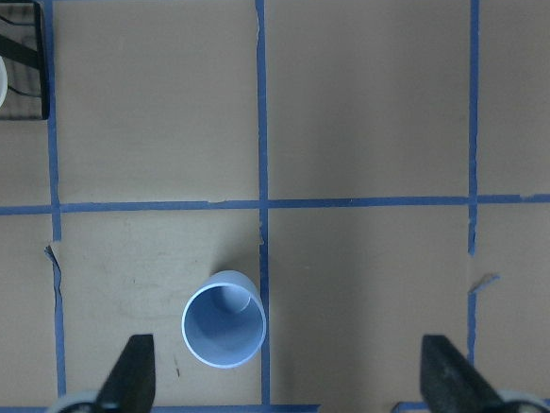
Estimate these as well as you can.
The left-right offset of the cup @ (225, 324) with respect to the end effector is four centimetres left.
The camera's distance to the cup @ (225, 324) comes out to forty-nine centimetres.
